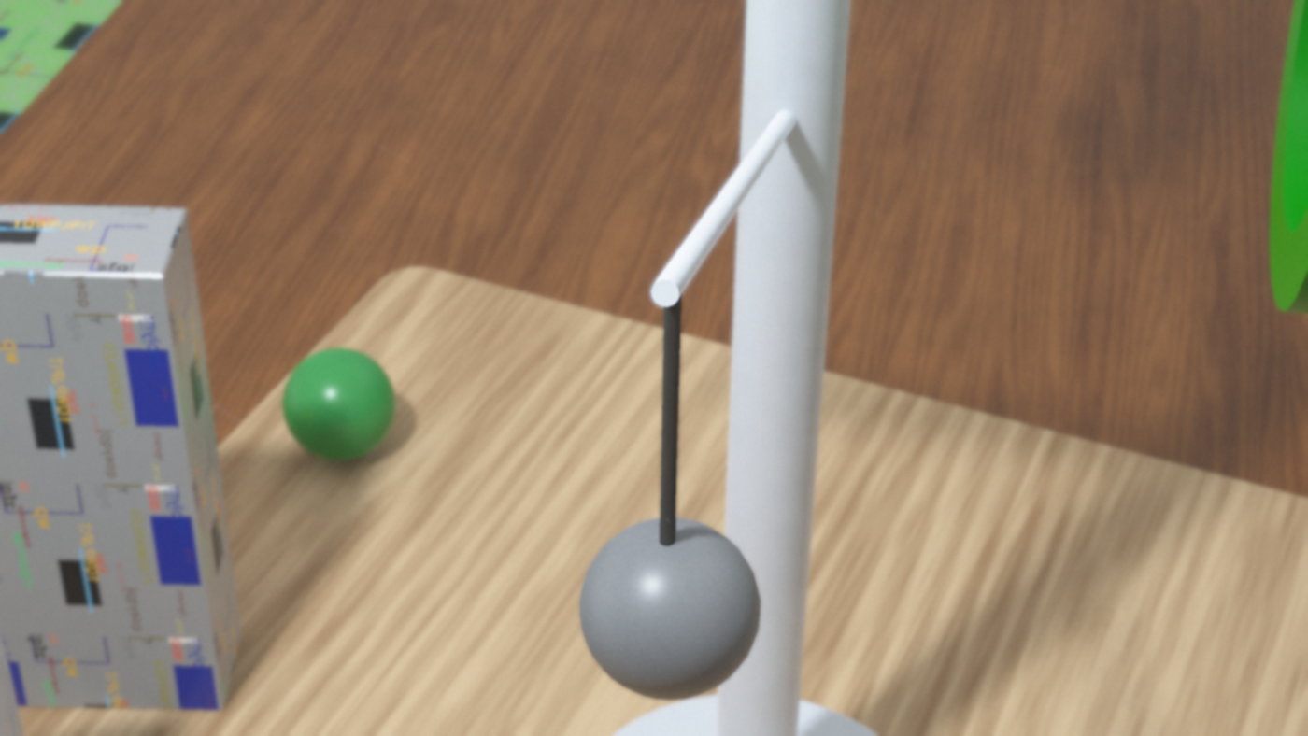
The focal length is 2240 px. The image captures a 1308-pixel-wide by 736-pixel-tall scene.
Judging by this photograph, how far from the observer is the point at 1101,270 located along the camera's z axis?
1009mm

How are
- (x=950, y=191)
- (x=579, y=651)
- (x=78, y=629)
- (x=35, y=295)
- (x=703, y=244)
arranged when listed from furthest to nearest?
(x=950, y=191), (x=579, y=651), (x=78, y=629), (x=35, y=295), (x=703, y=244)

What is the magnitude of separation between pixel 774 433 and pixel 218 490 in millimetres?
235

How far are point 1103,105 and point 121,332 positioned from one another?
0.608 metres

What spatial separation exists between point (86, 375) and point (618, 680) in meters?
0.305

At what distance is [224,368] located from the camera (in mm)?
939

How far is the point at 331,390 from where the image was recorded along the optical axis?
86.1 cm

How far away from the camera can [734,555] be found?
1.454 feet

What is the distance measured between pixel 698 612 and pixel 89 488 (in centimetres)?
34.2

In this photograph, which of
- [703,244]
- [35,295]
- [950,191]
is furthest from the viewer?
[950,191]

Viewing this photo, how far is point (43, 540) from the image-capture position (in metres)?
0.731

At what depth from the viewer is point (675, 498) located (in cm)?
43.1

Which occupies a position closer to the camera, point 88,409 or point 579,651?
point 88,409

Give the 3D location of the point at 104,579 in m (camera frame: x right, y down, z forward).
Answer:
(-0.182, 0.070, 0.740)

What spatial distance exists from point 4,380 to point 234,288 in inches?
11.73

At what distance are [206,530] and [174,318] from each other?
88mm

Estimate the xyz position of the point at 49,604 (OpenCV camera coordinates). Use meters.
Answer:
(-0.202, 0.079, 0.747)

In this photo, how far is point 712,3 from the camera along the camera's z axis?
121.6cm

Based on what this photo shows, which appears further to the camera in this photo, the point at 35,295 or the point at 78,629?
the point at 78,629

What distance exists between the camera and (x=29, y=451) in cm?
70.9

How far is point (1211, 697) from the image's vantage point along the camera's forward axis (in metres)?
0.788

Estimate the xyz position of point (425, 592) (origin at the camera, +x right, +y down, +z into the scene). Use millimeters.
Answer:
(-84, 83, 827)
